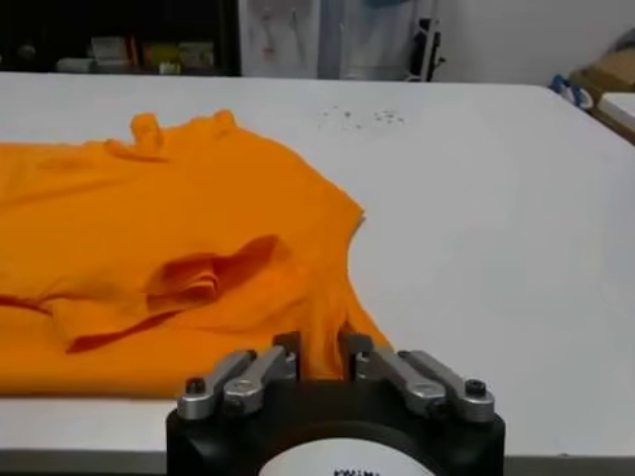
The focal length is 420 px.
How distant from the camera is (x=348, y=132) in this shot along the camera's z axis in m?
0.516

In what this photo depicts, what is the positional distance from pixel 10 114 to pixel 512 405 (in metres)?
0.629

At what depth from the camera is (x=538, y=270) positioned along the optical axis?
324 mm

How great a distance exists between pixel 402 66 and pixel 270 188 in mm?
1859

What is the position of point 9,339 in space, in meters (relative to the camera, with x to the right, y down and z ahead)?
(-0.184, 0.061, 0.244)

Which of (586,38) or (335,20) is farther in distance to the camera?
(586,38)

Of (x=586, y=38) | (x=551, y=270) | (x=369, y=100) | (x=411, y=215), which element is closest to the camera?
(x=551, y=270)

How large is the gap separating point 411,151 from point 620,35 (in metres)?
2.175

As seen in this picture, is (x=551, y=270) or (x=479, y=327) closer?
(x=479, y=327)

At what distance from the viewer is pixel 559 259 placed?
33.6 centimetres

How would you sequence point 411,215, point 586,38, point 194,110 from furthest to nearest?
1. point 586,38
2. point 194,110
3. point 411,215

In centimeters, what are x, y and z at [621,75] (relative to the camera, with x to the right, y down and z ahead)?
(127.3, -68.0, 181.6)

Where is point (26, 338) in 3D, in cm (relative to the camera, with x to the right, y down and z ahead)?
(-17.4, 6.0, 24.4)

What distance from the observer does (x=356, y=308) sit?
278 mm

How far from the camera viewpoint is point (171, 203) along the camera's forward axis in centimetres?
36.6

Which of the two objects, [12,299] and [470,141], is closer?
[12,299]

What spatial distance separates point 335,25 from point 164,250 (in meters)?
1.729

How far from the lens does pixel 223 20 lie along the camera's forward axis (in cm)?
159.7

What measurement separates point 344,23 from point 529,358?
173.8 centimetres

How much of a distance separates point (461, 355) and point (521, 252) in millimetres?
128

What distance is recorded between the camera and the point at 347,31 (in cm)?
179.4

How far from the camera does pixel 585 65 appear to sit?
6.821ft

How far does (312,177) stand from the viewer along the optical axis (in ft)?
1.341
